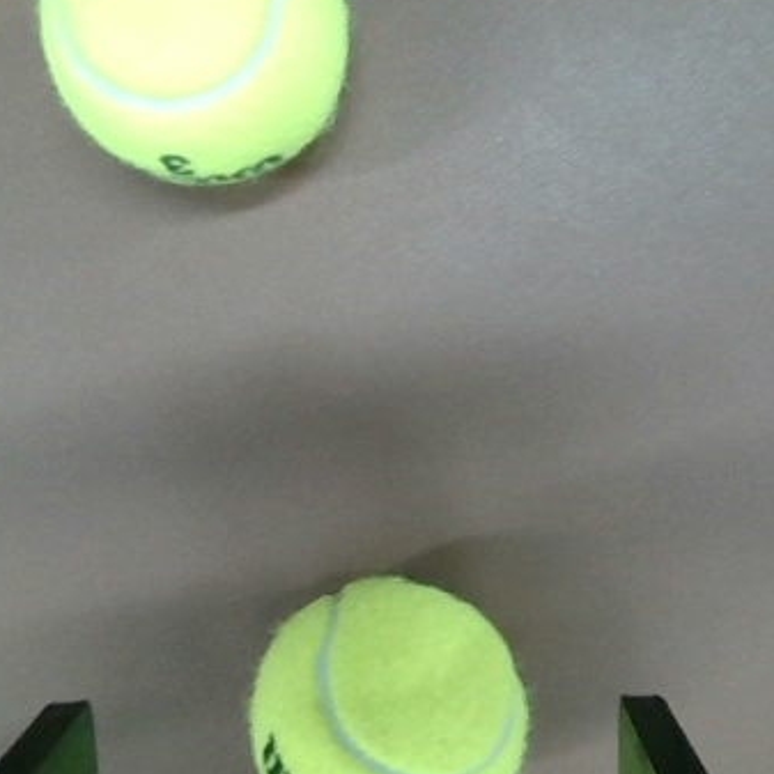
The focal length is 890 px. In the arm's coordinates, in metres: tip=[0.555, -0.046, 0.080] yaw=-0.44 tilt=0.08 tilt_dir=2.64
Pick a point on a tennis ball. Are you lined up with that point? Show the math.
Tennis ball: pixel (194, 19)
Where the gripper would land: (380, 633)
Gap right in the image ≈ -0.034 m
Gap up in the image ≈ 0.133 m
Image right, in the arm's axes = (cos(yaw), sin(yaw)) = (cos(-0.44), sin(-0.44)) = (0.905, -0.426)
Image up, in the arm's axes = (-sin(yaw), cos(yaw)) = (0.426, 0.905)
Move = gap right × image right + gap up × image up = -0.034 × (0.905, -0.426) + 0.133 × (0.426, 0.905) = (0.026, 0.135) m
Goal = tip + move = (0.555, -0.046) + (0.026, 0.135) = (0.581, 0.089) m
Length of the move = √(0.026² + 0.135²) = 0.137 m
Lined up (within 0.02 m)? 0.137 ≥ 0.02, so no
